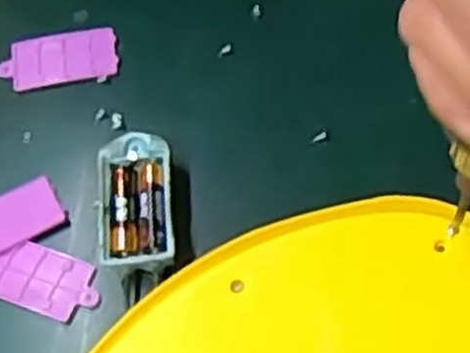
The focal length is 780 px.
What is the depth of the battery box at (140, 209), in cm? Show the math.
Endpoints: (131, 131), (138, 269)
True size ≈ 7.3 cm
Size in the image = √((138 - 131)² + (269 - 131)²) = 138 px
Distance = focal length · true size / size in the image = 780 · 7.3 / 138 = 41.3 cm
